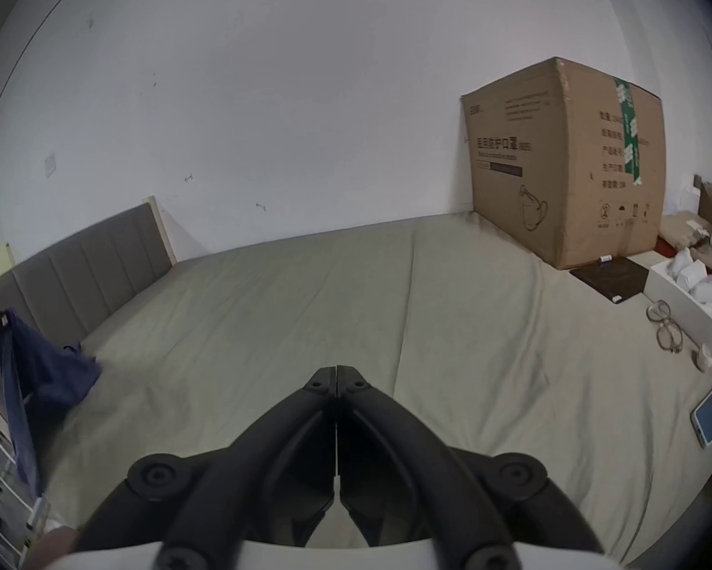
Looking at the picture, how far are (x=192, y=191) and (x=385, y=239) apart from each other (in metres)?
0.917

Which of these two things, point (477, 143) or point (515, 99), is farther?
point (477, 143)

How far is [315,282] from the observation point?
67.1cm

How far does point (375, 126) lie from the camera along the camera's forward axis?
889mm

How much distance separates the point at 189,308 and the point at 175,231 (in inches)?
27.59

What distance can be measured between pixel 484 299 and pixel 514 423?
0.271 metres

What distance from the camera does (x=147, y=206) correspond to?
946 millimetres

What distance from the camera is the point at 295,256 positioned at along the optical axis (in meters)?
0.865

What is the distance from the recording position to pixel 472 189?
3.305ft

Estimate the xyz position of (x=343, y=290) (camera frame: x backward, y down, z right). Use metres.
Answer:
(-0.606, 0.013, -0.029)

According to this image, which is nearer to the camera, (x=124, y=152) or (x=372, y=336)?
(x=372, y=336)

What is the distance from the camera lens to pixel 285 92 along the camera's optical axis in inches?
31.76

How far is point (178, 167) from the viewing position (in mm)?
927

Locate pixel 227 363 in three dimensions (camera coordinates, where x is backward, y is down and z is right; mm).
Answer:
(-427, 151, -236)

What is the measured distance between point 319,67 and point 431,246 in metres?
0.823

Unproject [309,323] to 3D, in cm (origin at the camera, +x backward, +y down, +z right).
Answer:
(-51.1, 7.9, -9.3)

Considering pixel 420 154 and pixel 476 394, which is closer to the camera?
pixel 476 394

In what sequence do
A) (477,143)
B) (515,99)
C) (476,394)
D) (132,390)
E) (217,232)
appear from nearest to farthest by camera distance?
(476,394), (132,390), (515,99), (477,143), (217,232)

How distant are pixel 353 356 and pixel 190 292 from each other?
65.0 centimetres

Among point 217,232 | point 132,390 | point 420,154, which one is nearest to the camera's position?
point 132,390

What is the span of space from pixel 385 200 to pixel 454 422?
0.919 metres

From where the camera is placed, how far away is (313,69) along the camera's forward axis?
2.510 ft

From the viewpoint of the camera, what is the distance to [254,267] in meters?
0.845
